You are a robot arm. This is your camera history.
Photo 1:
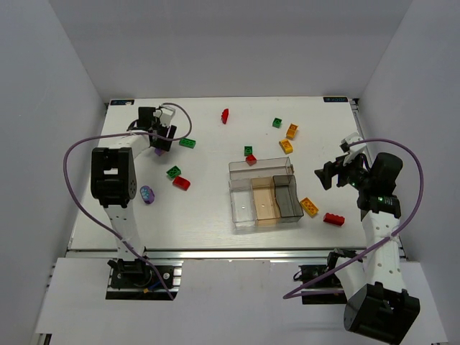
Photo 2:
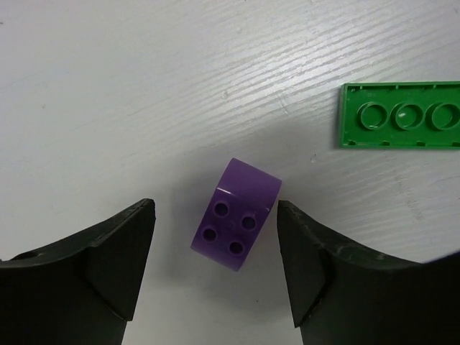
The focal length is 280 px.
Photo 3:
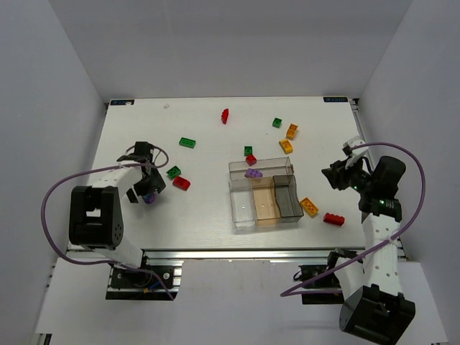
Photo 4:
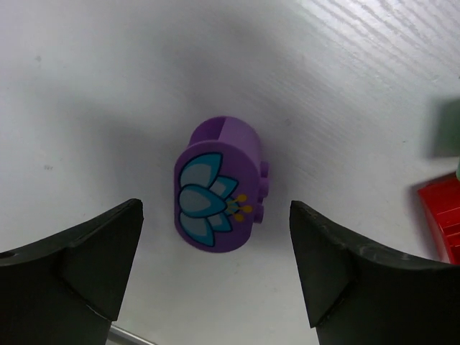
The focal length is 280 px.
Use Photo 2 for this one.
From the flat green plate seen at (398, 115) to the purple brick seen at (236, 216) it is 10 centimetres.
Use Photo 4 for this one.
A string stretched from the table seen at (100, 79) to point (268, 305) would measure 19 centimetres.
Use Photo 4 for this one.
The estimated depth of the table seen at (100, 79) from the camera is 14 centimetres.
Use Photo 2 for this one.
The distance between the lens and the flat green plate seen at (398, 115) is 14 centimetres.
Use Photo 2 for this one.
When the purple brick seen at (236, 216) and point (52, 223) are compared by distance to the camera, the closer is the purple brick seen at (236, 216).
